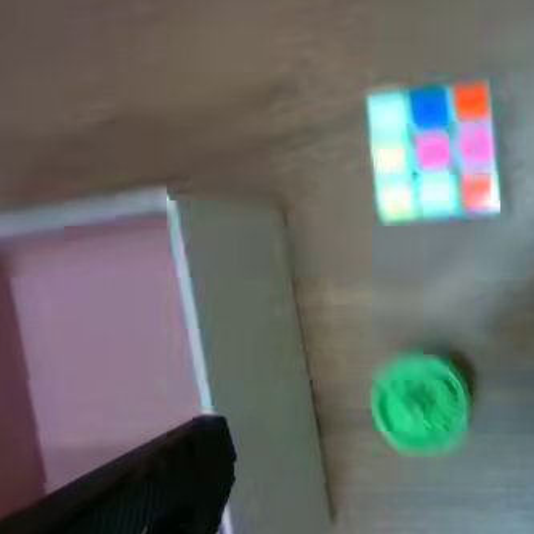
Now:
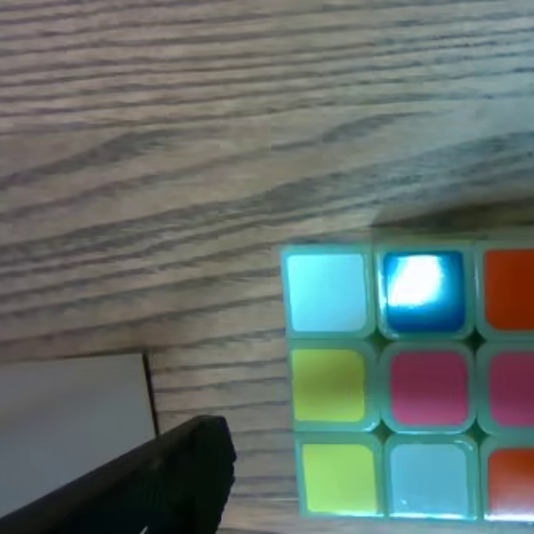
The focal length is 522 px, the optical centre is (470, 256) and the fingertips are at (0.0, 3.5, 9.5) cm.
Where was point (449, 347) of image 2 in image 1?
[441, 132]
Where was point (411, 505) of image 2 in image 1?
[429, 208]
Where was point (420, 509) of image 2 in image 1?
[434, 208]
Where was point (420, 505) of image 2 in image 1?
[433, 207]
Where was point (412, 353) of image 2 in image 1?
[425, 136]
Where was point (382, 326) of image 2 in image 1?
[412, 127]
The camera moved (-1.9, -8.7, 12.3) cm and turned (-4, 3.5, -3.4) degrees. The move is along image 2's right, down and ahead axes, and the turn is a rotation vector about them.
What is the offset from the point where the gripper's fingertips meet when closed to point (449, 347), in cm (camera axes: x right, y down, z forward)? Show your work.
Match in image 1: (441, 132)
Lens distortion: small
Without the rotation = (441, 132) rotated by (4, -3.5, 3.4) degrees = (417, 90)
Disparity in y = 90 − 347 = -257 px
Pixels from centre = 90 − 256 = -166 px
Depth = (focal length × move down − pixels from centre × move ahead) ÷ disparity = (522 × (-8.7) − (-166) × 12.3) ÷ (-257) = (-4541.4 − (-2041.8)) ÷ (-257) = -2499.6 ÷ (-257) = 9.7 cm
Right of the camera = (x − centre x) × depth ÷ focal length = (449 − 470) × 9.7 ÷ 522 = -0.4 cm
Down from the camera = (y − centre y) × depth ÷ focal length = (347 − 256) × 9.7 ÷ 522 = 1.7 cm
From the fingertips = (right, down, depth) − fingertips = (-0.4, 1.7, 9.7) − (0.0, 3.5, 9.5) = (-0.4, -1.8, 0.2) cm
Between the fingers? maybe
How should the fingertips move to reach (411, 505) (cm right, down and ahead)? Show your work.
Match in image 1: (429, 208)
Lens distortion: small
Without the rotation = (429, 208) rotated by (4, -3.5, 3.4) degrees = (400, 167)
Disparity in y = 167 − 505 = -338 px
Pixels from centre = 167 − 256 = -89 px
Depth = (focal length × move down − pixels from centre × move ahead) ÷ disparity = (522 × (-8.7) − (-89) × 12.3) ÷ (-338) = (-4541.4 − (-1094.7)) ÷ (-338) = -3446.7 ÷ (-338) = 10.2 cm
Right of the camera = (x − centre x) × depth ÷ focal length = (411 − 470) × 10.2 ÷ 522 = -1.2 cm
Down from the camera = (y − centre y) × depth ÷ focal length = (505 − 256) × 10.2 ÷ 522 = 4.9 cm
From the fingertips = (right, down, depth) − fingertips = (-1.2, 4.9, 10.2) − (0.0, 3.5, 9.5) = (-1.2, 1.4, 0.7) cm
Between the fingers? maybe
